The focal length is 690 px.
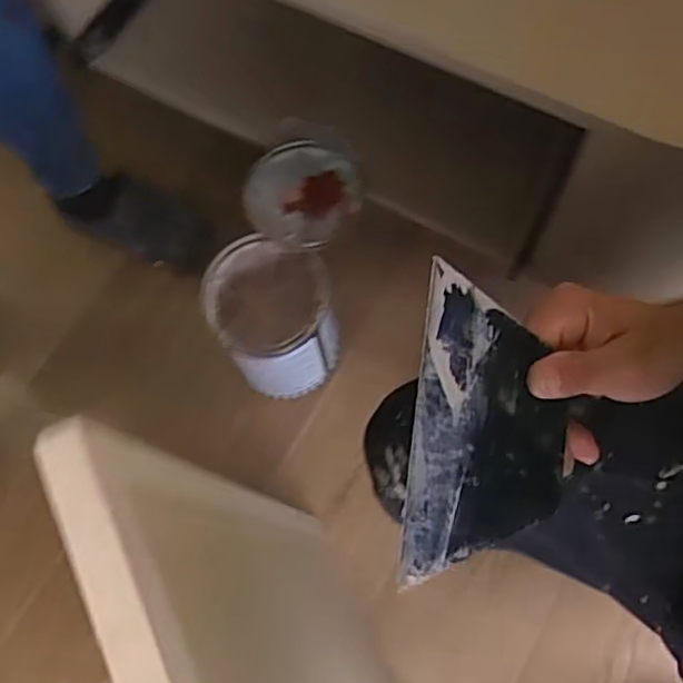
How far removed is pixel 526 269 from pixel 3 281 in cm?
81.0

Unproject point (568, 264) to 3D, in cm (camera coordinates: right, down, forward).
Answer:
(26.5, -9.0, 80.3)

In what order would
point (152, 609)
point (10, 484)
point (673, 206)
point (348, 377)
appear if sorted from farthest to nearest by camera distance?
point (10, 484)
point (348, 377)
point (673, 206)
point (152, 609)

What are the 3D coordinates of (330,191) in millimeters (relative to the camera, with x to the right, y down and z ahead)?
(-14, -199, 919)

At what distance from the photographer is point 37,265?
1109 millimetres

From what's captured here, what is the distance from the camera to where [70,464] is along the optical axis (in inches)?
11.51

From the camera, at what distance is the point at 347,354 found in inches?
36.28

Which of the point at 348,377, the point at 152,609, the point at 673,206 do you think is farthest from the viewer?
the point at 348,377

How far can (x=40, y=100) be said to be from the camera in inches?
36.80

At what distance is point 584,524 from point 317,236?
515 millimetres

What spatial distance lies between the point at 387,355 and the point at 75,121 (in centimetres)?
56.2

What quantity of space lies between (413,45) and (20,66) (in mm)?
545

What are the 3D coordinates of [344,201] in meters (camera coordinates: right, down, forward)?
(0.004, -0.182, 0.899)

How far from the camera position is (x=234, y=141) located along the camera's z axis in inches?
38.78

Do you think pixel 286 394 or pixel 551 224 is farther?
pixel 286 394

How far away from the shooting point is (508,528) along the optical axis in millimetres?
345

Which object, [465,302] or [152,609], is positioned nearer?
[152,609]

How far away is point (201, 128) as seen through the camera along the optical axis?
39.39 inches

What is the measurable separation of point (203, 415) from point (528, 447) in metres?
0.65

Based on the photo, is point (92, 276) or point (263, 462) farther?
point (92, 276)

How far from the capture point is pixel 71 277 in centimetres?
114.5

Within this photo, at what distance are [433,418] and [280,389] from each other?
68.8 cm

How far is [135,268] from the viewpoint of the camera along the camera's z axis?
3.809 ft
